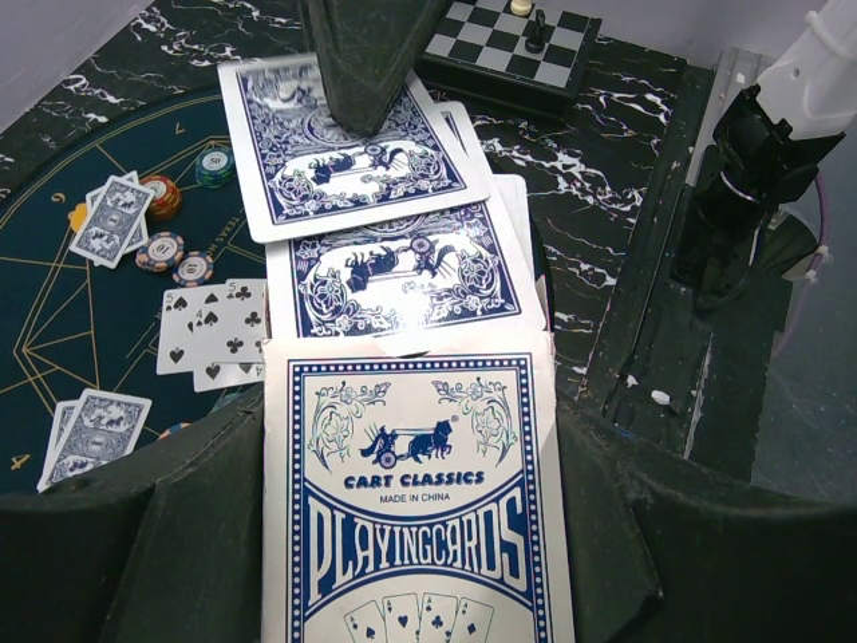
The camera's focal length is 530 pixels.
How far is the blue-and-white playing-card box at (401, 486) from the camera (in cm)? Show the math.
Physical size ≈ 6.3 cm
Endpoints: (265, 486), (560, 486)
Apparent size = 560 − 265 = 295 px
Depth = focal length × physical size ÷ apparent size = 530 × 6.3 ÷ 295 = 11.3 cm
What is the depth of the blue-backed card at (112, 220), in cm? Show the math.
Physical size ≈ 8.7 cm
Endpoints: (90, 259), (134, 183)
Apparent size = √((134 − 90)² + (259 − 183)²) = 88 px
Depth = focal length × physical size ÷ apparent size = 530 × 8.7 ÷ 88 = 52.4 cm
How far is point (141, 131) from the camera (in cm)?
59.8
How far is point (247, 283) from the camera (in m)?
0.507
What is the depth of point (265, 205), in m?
0.138
